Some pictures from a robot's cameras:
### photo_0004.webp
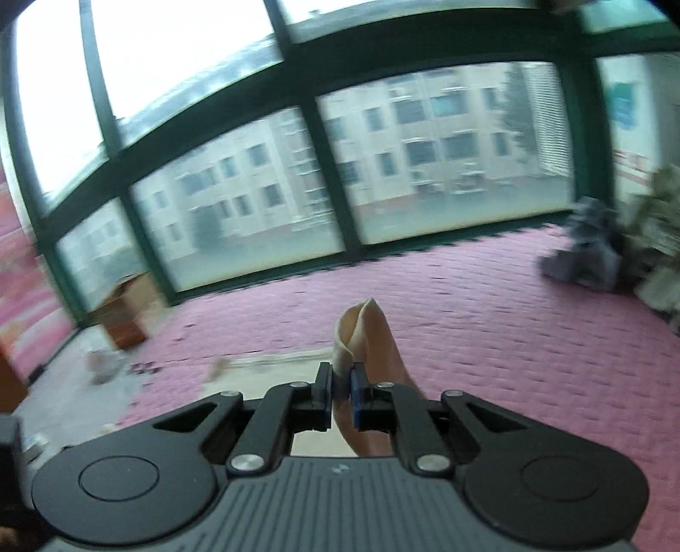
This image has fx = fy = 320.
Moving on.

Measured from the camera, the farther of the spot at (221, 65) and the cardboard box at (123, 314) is the cardboard box at (123, 314).
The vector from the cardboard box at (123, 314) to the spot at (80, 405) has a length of 281 mm.
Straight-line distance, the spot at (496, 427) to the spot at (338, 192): 668 mm.
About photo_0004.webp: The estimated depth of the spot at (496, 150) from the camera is 603 mm.
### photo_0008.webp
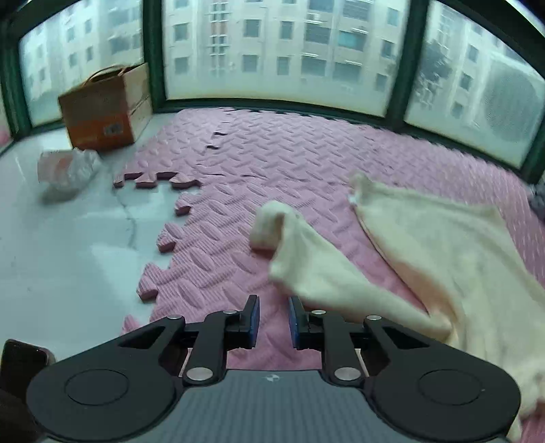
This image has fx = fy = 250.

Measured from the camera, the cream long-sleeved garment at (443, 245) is 252 mm away.
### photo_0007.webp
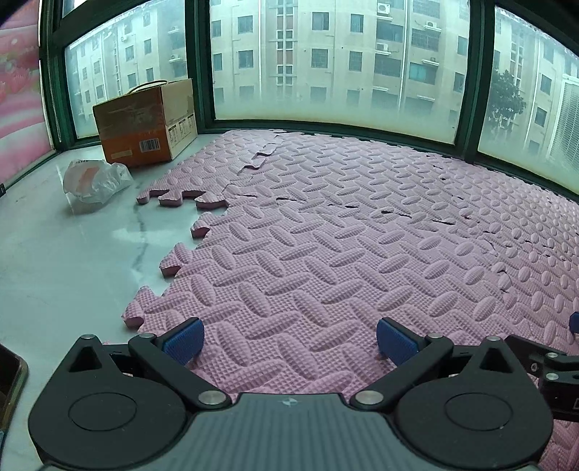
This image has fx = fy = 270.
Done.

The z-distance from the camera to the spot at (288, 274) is 199 mm.
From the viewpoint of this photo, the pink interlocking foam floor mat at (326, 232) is 240 mm away.
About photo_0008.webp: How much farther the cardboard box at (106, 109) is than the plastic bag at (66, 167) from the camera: 66 mm.
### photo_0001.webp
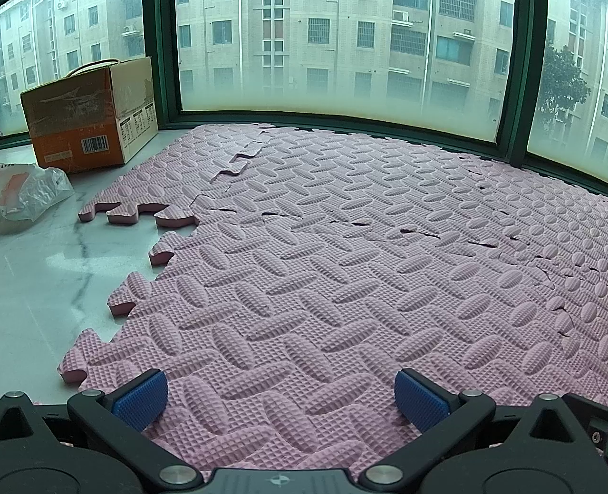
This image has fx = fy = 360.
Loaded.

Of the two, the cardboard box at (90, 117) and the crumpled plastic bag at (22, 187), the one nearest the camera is the crumpled plastic bag.
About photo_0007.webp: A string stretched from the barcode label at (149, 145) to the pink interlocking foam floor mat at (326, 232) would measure 368 mm.
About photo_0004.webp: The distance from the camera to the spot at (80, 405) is 539 mm.
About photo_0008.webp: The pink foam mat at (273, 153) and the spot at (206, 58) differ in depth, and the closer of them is the pink foam mat at (273, 153).
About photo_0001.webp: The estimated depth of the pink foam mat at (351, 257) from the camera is 243 mm.
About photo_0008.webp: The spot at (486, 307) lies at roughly 189 mm from the camera.
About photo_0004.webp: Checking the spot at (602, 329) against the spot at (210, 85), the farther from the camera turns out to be the spot at (210, 85).
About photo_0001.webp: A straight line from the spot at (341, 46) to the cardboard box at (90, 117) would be 390 mm long.
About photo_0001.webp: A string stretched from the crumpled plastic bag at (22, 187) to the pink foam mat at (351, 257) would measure 347 mm.
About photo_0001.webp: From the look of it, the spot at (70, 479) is 45 mm from the camera.
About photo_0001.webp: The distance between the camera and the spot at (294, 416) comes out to 141 mm.
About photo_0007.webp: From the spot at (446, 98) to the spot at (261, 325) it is 576 mm.
